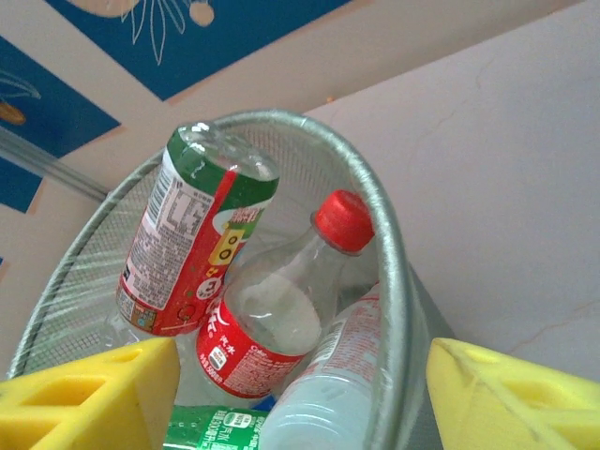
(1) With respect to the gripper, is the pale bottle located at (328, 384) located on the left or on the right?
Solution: I'm going with right.
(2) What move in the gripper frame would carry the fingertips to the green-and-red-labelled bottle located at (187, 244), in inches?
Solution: Shift 2.3 in to the left, 0.8 in down and 3.7 in forward.
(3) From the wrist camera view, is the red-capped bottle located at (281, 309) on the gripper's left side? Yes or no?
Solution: yes
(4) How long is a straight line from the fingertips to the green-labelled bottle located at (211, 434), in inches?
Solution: Close to 4.6 in.
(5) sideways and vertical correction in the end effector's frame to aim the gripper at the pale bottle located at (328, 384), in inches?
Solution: The sideways and vertical offset from the gripper's axis to the pale bottle located at (328, 384) is 0.4 in to the right and 2.1 in down.
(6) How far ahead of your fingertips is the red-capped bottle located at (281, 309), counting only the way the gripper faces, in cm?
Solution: About 7.8 cm.
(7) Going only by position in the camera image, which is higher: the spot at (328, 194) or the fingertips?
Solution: The spot at (328, 194) is higher in the camera image.
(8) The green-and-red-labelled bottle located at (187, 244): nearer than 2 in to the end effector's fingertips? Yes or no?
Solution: no
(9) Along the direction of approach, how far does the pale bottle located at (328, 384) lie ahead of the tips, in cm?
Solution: Approximately 3.6 cm.
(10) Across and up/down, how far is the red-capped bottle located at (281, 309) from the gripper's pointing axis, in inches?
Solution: In the end effector's frame, pointing the fingers straight at the red-capped bottle located at (281, 309) calls for a shift of 0.4 in to the left and 2.0 in down.
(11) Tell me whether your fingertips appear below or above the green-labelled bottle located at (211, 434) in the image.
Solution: The fingertips appear above the green-labelled bottle located at (211, 434) in the image.
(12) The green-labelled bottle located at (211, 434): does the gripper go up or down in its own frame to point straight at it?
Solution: For pointing at the green-labelled bottle located at (211, 434), the required vertical shift in the gripper's frame is down.
